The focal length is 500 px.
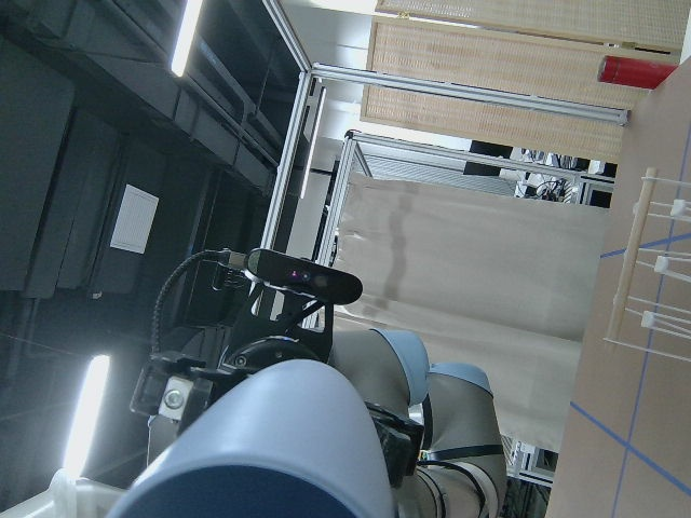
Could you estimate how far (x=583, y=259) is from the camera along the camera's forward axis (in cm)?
183.8

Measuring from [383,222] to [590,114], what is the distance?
35.79 inches

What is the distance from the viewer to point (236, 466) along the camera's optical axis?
0.124 meters

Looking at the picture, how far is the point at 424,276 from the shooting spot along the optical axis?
1.991m

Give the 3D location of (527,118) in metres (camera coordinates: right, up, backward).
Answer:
(0.666, 0.510, -1.825)

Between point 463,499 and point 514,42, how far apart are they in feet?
5.551

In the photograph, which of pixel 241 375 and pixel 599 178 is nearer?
pixel 241 375

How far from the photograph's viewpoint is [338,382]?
169 mm

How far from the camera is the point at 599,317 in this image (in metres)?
1.247

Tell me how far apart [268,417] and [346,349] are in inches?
13.88

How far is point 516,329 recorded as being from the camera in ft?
6.101

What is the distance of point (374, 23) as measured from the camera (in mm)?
1856

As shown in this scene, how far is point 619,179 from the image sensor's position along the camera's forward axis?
1.315m

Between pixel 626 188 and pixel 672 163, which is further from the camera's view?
pixel 626 188

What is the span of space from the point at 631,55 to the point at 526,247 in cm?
73.8

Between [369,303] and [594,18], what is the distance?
4.326ft

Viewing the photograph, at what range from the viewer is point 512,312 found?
74.29 inches

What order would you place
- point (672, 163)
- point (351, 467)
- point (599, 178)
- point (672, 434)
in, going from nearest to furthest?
point (351, 467) → point (672, 434) → point (672, 163) → point (599, 178)

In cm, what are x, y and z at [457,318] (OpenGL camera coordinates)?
(43.1, -23.9, -192.5)

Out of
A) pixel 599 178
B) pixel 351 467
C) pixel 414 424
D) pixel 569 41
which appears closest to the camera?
pixel 351 467

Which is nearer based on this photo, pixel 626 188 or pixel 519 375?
pixel 626 188

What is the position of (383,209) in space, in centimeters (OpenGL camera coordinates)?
(15.8, 19.6, -206.3)

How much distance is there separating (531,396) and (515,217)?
0.671 metres
